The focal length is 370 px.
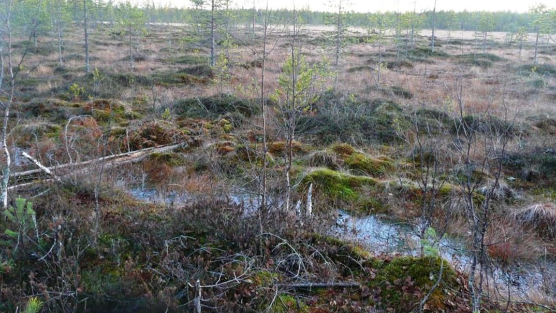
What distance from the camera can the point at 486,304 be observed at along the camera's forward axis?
3.38 metres

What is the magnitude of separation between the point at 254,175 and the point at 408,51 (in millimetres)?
28081

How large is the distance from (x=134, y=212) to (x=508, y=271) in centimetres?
469

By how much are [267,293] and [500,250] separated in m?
3.29

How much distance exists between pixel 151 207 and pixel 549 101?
49.7 feet

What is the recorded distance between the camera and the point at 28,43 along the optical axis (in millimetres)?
3730

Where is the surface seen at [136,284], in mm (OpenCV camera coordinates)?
(-1349, 1222, 3576)

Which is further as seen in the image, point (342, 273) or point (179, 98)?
point (179, 98)

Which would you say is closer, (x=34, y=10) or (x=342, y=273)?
(x=342, y=273)

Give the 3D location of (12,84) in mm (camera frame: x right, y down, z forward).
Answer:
(-3077, -837, 4338)

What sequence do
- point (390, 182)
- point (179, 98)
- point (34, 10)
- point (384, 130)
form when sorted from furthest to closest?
point (34, 10) → point (179, 98) → point (384, 130) → point (390, 182)

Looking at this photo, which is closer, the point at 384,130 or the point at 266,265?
the point at 266,265

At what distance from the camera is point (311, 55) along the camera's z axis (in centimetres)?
2567

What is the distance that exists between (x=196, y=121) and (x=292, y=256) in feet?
23.3

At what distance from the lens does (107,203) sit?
529 centimetres

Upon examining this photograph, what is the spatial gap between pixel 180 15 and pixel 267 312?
61.0 m

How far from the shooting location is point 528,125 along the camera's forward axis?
34.1 ft

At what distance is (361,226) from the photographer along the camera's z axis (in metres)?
5.70

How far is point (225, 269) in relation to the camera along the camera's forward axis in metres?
3.71

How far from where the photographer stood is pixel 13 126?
9.69m

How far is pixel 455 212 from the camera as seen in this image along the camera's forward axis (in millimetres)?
5918

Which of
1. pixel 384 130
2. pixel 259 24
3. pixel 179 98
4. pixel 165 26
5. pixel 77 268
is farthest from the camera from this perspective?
pixel 165 26

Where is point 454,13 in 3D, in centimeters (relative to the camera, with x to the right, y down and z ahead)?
(2495, -2012, 5162)
